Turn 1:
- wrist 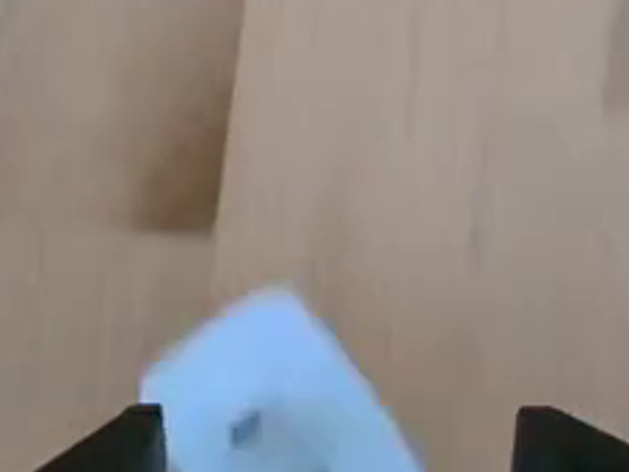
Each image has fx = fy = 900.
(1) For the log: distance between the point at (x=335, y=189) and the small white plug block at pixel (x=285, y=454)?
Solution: About 2.0 in.
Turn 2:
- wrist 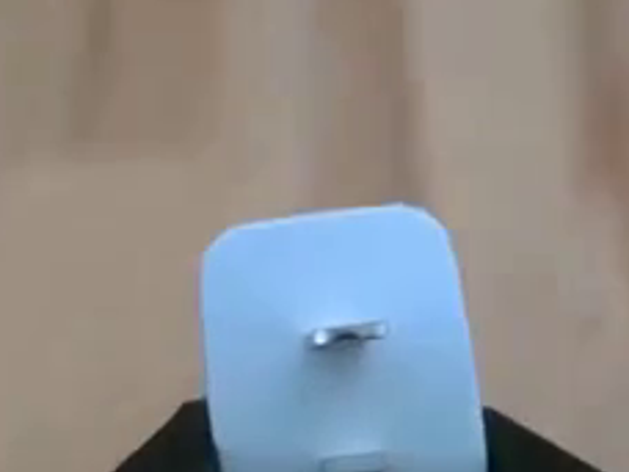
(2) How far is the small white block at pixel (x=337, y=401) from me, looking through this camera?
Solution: About 3.4 in.
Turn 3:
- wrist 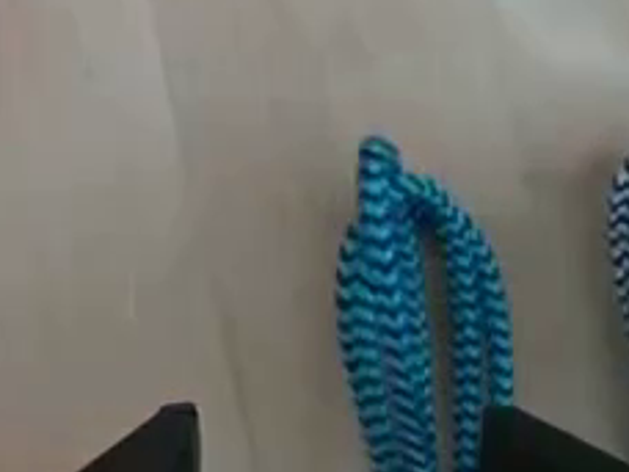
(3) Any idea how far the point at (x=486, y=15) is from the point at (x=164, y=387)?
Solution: About 2.7 in.
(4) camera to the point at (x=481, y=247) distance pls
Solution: About 4.9 in.
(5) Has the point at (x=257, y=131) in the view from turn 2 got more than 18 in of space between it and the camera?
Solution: No.
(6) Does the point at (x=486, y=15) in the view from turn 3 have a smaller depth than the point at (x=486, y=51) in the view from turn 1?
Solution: Yes.
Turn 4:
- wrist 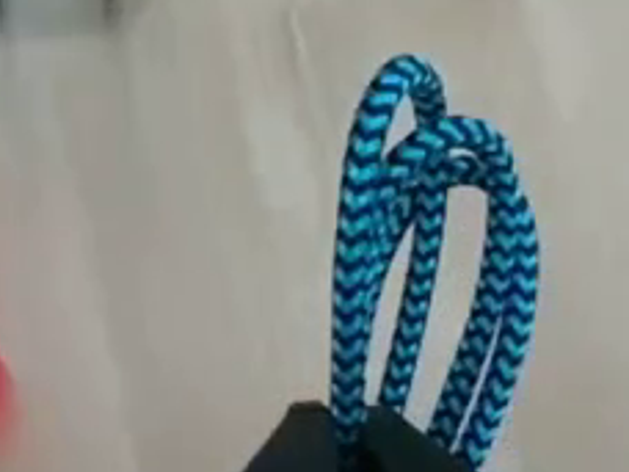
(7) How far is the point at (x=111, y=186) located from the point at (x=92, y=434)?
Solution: About 2.4 in.
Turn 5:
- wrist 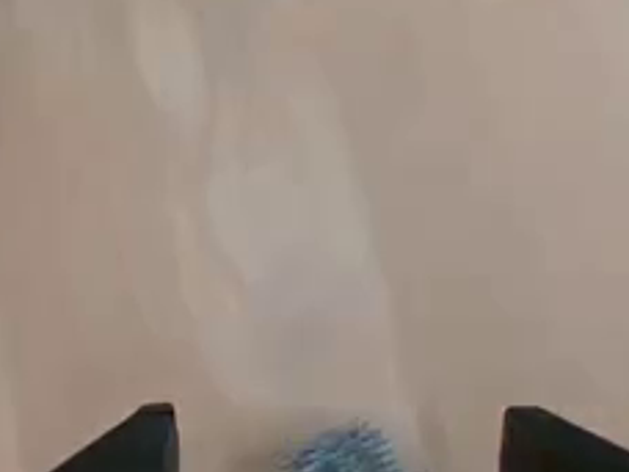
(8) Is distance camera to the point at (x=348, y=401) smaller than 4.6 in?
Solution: No.
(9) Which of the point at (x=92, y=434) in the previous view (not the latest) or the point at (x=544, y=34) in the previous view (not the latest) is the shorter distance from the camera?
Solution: The point at (x=92, y=434) in the previous view (not the latest).
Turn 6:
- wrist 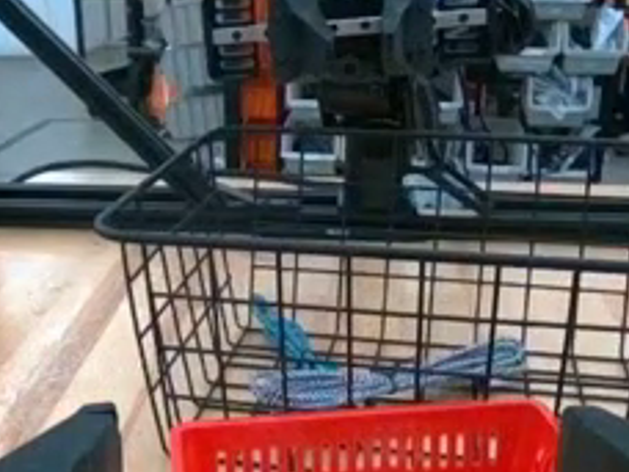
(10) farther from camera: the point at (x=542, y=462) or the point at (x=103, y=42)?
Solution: The point at (x=103, y=42).
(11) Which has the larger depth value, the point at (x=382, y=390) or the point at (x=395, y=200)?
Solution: The point at (x=395, y=200).
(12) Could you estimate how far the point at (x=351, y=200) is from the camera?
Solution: About 28.8 in.
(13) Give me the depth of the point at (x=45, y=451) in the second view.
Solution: About 6.5 in.
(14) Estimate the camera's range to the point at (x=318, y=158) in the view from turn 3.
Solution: About 5.0 in.
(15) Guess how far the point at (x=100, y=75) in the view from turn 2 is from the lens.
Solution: About 7.9 in.
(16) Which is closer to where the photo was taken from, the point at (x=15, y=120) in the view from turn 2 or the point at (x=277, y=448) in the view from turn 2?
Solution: The point at (x=277, y=448) in the view from turn 2.
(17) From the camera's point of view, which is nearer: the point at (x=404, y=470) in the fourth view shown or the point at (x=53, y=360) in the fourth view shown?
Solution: The point at (x=404, y=470) in the fourth view shown.
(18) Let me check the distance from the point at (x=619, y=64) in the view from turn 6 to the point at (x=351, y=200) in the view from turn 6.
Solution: About 64.0 in.
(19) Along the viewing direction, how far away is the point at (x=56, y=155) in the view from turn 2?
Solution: About 7.6 in.
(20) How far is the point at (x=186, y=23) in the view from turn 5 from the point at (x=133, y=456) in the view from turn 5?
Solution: About 6.5 in.
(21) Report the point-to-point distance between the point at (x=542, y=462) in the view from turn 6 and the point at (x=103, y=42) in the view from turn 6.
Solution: About 185.1 in.
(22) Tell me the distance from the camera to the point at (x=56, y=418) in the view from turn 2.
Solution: About 6.6 in.
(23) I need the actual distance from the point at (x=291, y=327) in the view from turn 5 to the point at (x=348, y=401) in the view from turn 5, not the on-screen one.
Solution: About 0.9 in.
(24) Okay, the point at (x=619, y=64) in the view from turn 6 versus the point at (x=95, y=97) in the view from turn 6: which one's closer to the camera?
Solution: The point at (x=95, y=97) in the view from turn 6.
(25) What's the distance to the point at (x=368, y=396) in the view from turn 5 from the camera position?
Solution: About 8.6 in.
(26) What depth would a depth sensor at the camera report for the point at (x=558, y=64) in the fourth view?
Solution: About 10.0 in.
